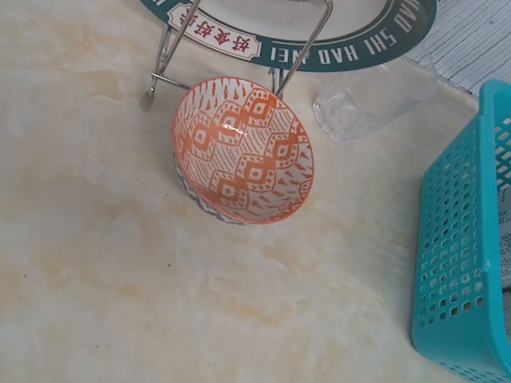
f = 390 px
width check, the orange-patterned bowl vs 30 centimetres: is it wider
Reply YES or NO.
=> NO
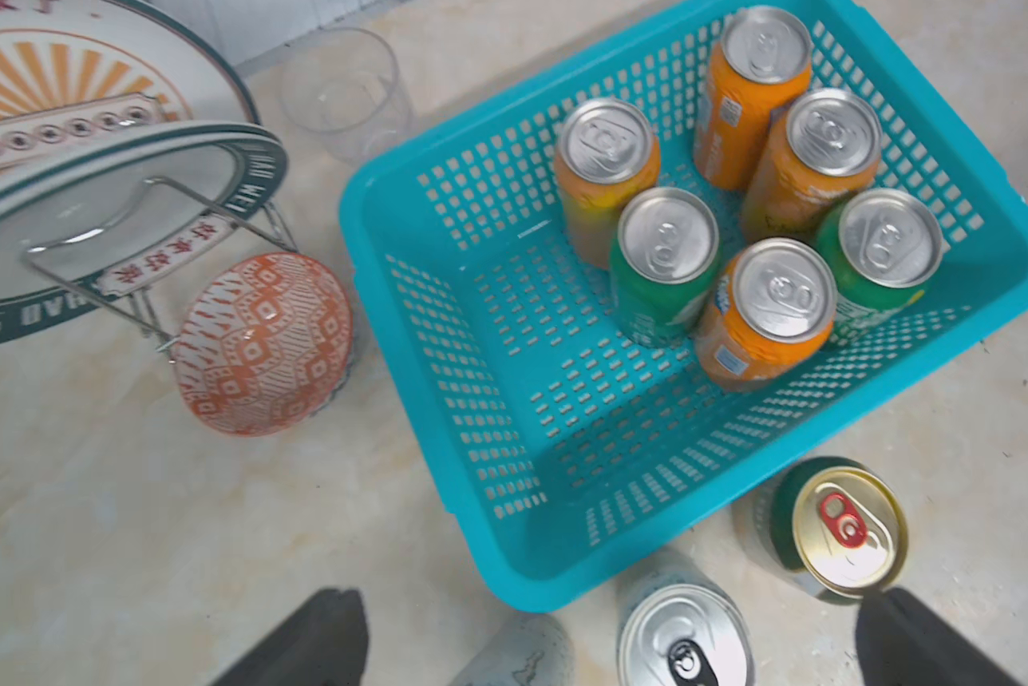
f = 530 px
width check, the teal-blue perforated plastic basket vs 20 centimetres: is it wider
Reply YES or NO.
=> YES
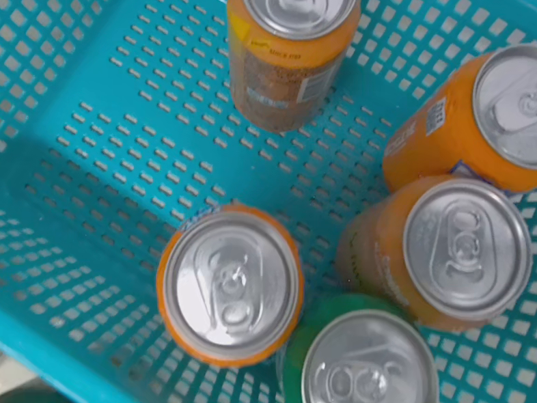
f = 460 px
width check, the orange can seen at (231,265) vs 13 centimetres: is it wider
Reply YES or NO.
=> NO
